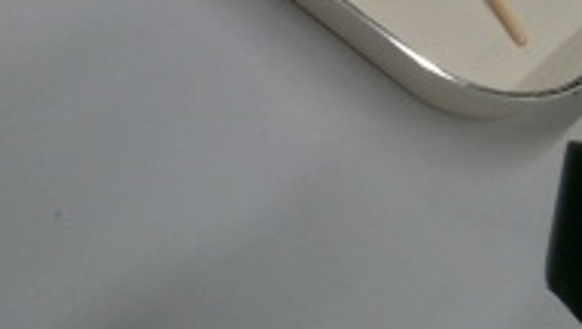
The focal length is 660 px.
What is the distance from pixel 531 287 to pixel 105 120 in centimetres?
10.6

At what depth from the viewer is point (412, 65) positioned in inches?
6.57

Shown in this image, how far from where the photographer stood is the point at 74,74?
164mm

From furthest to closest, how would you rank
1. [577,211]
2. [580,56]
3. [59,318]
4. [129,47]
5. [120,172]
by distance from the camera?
[580,56] > [129,47] > [120,172] > [59,318] > [577,211]

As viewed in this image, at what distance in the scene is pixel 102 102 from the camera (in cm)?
16.2

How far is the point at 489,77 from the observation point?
18.9 cm

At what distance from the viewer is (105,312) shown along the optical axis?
0.442 ft

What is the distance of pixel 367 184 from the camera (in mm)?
165

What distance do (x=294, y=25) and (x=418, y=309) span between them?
84 mm

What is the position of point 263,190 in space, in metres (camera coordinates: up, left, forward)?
(-0.006, 0.007, 0.158)

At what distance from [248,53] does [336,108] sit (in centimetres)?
2.8

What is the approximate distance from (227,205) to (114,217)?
0.086ft

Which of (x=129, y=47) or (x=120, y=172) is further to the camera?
(x=129, y=47)

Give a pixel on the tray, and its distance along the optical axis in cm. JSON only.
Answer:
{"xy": [458, 92], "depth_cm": 16.4}

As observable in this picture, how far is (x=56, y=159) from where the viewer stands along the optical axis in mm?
151

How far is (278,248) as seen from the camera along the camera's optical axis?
0.151 m

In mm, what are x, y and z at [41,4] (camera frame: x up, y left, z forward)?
(45, 70, 175)

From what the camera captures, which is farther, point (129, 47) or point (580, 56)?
point (580, 56)
